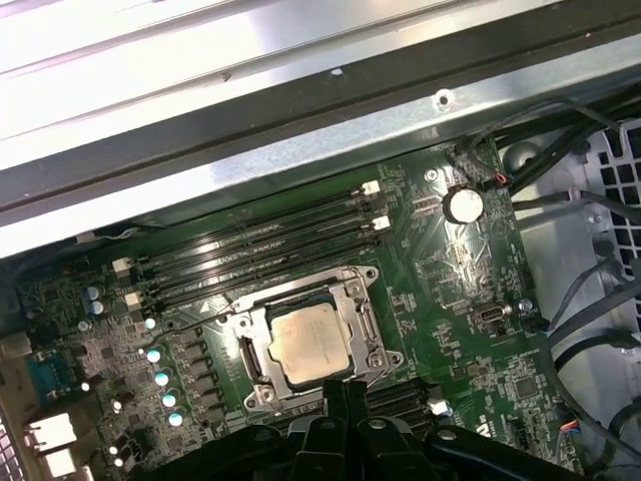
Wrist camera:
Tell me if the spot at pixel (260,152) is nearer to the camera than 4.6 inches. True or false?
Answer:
true
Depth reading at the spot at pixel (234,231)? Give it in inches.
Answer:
9.4 inches
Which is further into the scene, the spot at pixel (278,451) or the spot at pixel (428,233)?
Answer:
the spot at pixel (428,233)
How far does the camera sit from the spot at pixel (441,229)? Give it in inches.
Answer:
9.6 inches
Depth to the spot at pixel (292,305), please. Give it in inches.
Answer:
9.4 inches
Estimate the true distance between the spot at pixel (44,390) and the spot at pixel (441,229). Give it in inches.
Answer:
10.1 inches
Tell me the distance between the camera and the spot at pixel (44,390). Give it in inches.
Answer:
9.2 inches
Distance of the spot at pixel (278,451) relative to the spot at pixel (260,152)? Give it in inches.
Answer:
3.1 inches
